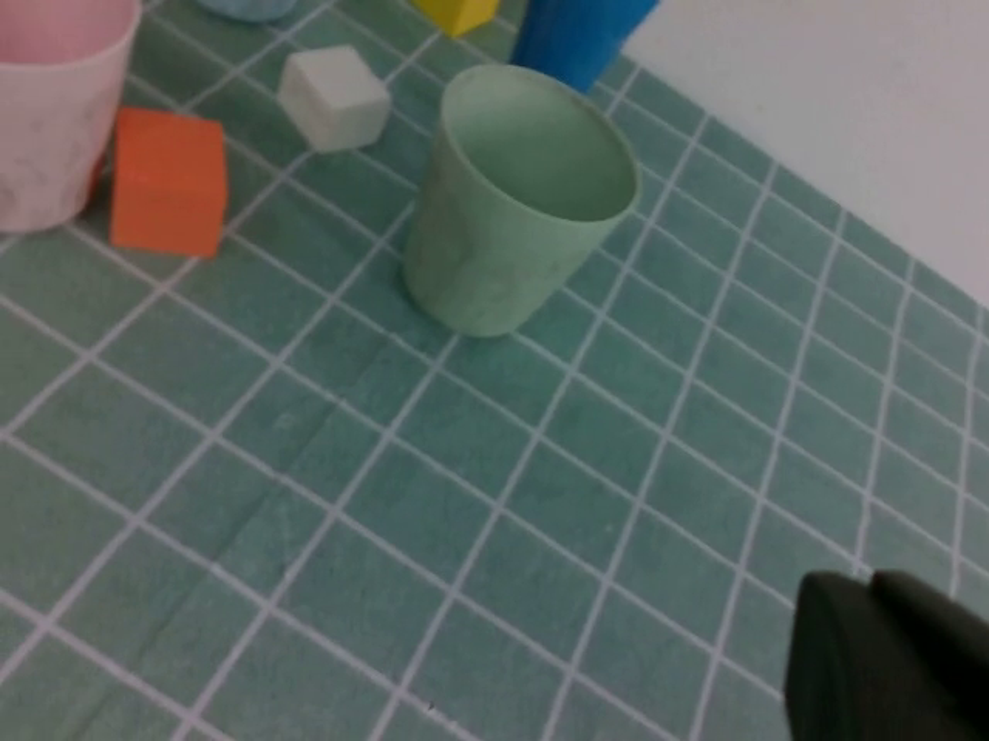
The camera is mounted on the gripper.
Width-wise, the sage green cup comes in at 103 millimetres.
